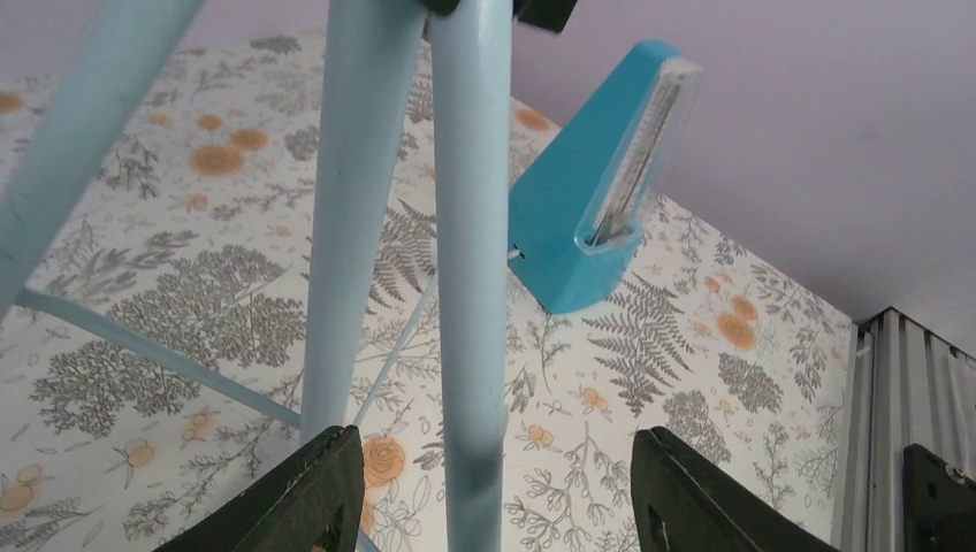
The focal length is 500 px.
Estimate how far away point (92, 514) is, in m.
0.23
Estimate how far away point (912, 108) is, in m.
0.48
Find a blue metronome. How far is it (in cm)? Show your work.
Location: (587, 189)
Endpoints: (534, 295), (666, 44)
Apparent size = sqrt((666 - 534)^2 + (295 - 44)^2) = 284 px
Physical size ≈ 20.5 cm
Depth = focal length * physical size / apparent size = 500 * 20.5 / 284 = 36.1 cm
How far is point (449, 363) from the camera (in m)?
0.10
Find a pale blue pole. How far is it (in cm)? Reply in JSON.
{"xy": [137, 29], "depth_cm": 9.8}
